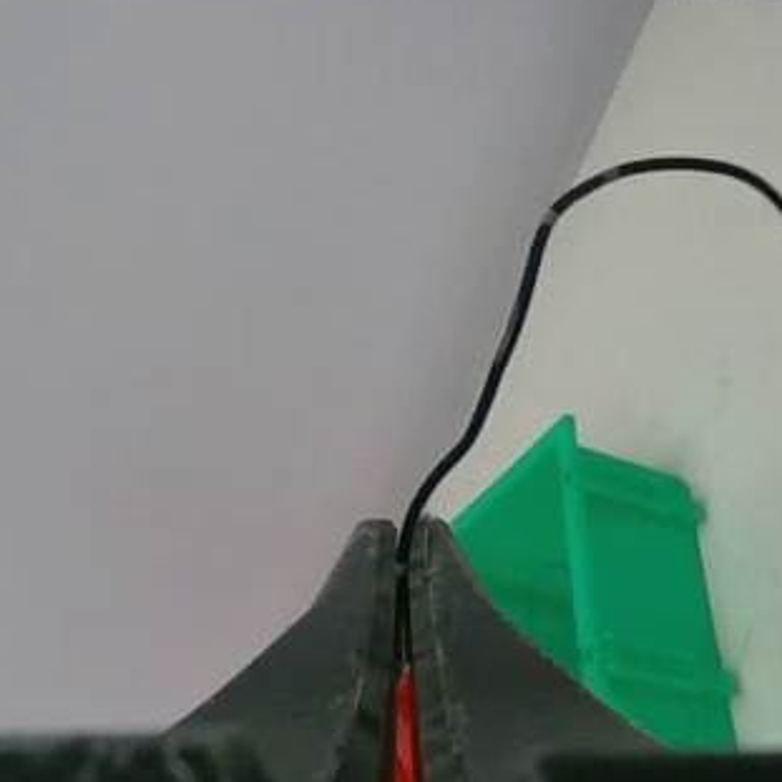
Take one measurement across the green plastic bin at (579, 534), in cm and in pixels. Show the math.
Actual size ≈ 13.9 cm
Edge pixels: (506, 471), (723, 665)
Size in pixels = √((723 − 506)² + (665 − 471)²) = 291 px
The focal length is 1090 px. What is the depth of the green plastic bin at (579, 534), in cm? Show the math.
Distance = focal length × actual size / size in pixels = 1090 × 13.9 / 291 = 52.1 cm
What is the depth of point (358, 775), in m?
0.07
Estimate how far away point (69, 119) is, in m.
0.67
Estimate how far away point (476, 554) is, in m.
0.59
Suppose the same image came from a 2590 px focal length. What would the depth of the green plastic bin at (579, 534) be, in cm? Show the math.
Distance = focal length × actual size / size in pixels = 2590 × 13.9 / 291 = 123.7 cm
